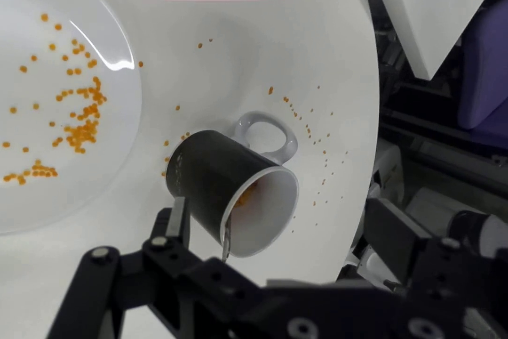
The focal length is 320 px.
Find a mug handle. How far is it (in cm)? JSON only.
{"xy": [281, 156], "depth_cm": 28.1}
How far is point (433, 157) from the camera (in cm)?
244.6
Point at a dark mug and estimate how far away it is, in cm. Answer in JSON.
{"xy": [233, 180], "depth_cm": 25.4}
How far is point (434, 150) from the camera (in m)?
2.450
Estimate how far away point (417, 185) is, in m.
2.350
